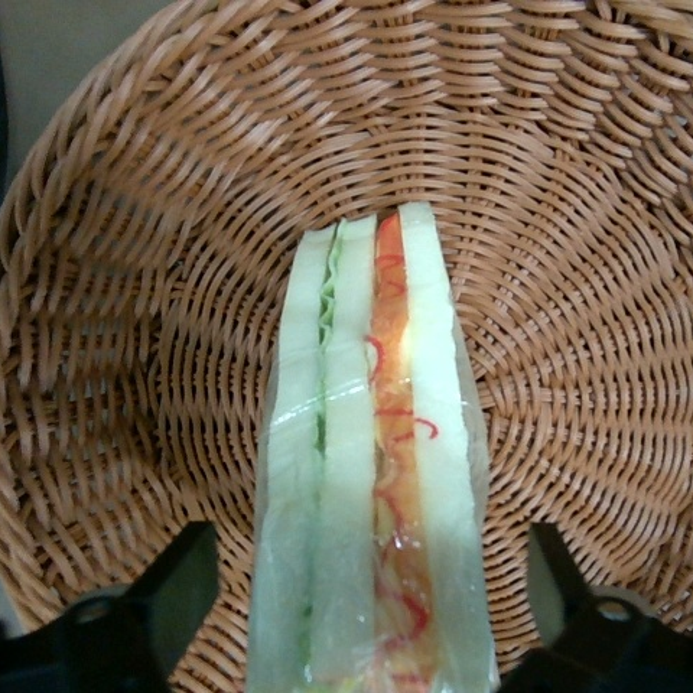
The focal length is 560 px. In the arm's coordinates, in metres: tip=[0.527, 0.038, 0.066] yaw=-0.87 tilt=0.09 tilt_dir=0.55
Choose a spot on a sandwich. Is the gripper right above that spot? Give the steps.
Sandwich: pixel (371, 464)
Going straight down, the gripper lands at: (376, 533)
Gap right in the image ~ 0.001 m
Gap up in the image ~ 0.029 m
Image right, in the arm's axes = (cos(yaw), sin(yaw)) = (cos(-0.87), sin(-0.87)) = (0.645, -0.764)
Image up, in the arm's axes = (-sin(yaw), cos(yaw)) = (0.764, 0.645)
Move = gap right * image right + gap up * image up = 0.001 * (0.645, -0.764) + 0.029 * (0.764, 0.645) = (0.023, 0.018) m
New position = tip + move = (0.527, 0.038) + (0.023, 0.018) = (0.550, 0.056) m
Length of the move = sqrt(0.023**2 + 0.018**2) = 0.029 m
Lined up (within 0.02 m)? 0.029 >= 0.02, so no
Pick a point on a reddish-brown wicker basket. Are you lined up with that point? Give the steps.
Reddish-brown wicker basket: pixel (647, 289)
Going straight down, the gripper lands at: (376, 533)
Gap right in the image ~ 0.099 m
Gap up in the image ~ 0.071 m
Image right, in the arm's axes = (cos(yaw), sin(yaw)) = (cos(-0.87), sin(-0.87)) = (0.645, -0.764)
Image up, in the arm's axes = (-sin(yaw), cos(yaw)) = (0.764, 0.645)
Move = gap right * image right + gap up * image up = 0.099 * (0.645, -0.764) + 0.071 * (0.764, 0.645) = (0.118, -0.030) m
New position = tip + move = (0.527, 0.038) + (0.118, -0.030) = (0.645, 0.008) m
Length of the move = sqrt(0.118**2 + (-0.030)**2) = 0.122 m
Lined up (within 0.02 m)? 0.122 >= 0.02, so no
